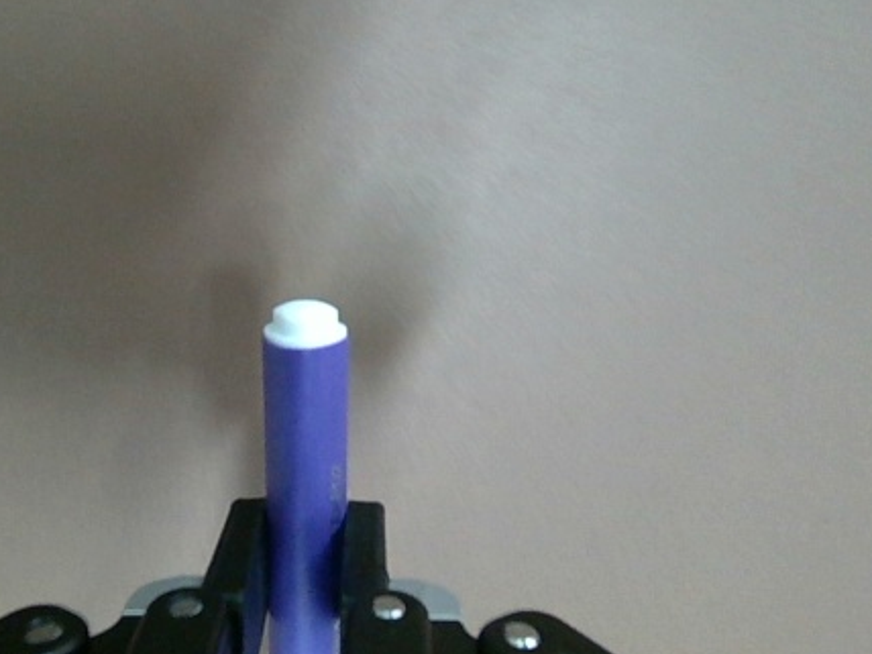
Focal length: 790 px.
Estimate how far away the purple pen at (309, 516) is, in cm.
14.9
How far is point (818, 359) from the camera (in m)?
0.205
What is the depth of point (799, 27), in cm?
18.5
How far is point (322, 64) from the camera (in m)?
0.179
